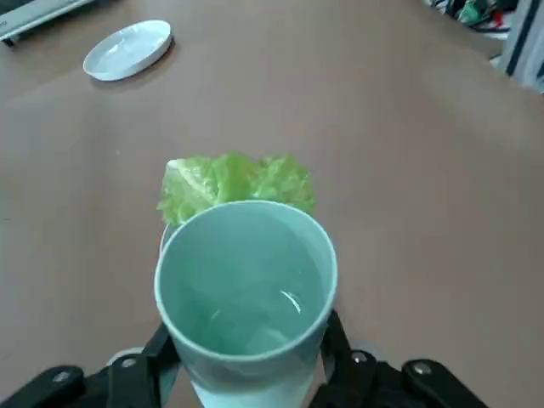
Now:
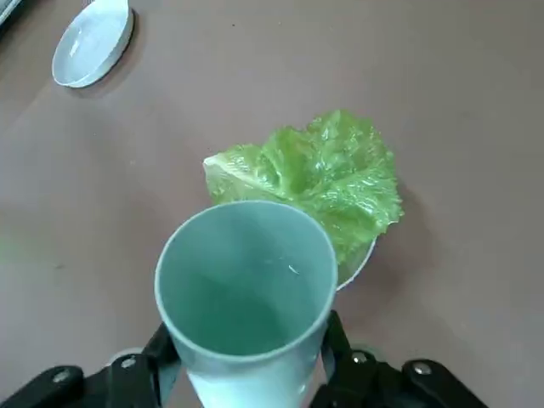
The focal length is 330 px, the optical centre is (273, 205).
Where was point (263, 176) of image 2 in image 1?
[208, 187]
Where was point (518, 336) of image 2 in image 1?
hidden
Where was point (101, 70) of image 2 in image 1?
[125, 73]
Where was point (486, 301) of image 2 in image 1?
hidden
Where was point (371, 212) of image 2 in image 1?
hidden
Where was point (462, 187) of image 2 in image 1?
[370, 252]
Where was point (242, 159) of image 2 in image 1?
[197, 168]
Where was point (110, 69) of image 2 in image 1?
[134, 74]
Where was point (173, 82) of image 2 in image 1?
[179, 101]
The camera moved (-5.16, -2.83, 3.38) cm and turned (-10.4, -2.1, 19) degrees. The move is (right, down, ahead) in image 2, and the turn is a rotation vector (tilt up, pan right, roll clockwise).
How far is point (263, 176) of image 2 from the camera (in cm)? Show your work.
In image 1: (208, 187)
Lens distortion: small
With the camera's turn undone = (208, 187) rotated by (10.4, 2.1, -19) degrees = (207, 148)
Parallax in x = 207 - 263 = -56 px
Pixels from centre = 207 - 273 = -66 px
Depth = (focal length × move right - pixels from centre × move ahead) / parallax = (330 × (-5.16) - (-66) × 3.38) / (-56) = (-1702.8 - (-223.08)) / (-56) = -1479.72 / (-56) = 26.4 cm
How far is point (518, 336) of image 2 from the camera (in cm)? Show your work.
In image 1: hidden, so can't triangulate
Depth by eye ≈ 21.6 cm
